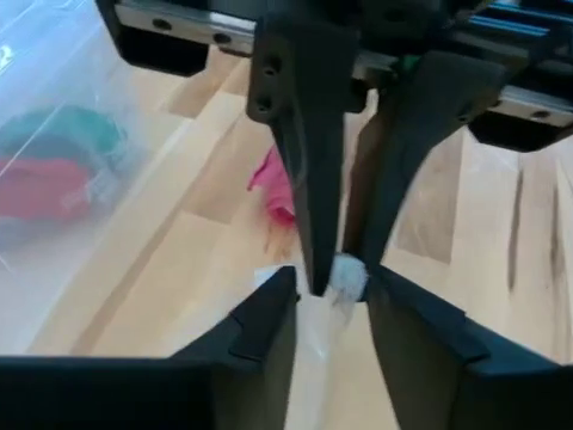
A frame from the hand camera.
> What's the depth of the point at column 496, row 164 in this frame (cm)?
37.6 centimetres
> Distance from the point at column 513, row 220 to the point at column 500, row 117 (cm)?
20.2 centimetres
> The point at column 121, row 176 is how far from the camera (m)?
0.337 metres
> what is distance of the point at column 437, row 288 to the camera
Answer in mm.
293 millimetres
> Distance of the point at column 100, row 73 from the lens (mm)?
328 millimetres
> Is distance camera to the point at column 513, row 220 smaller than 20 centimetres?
no
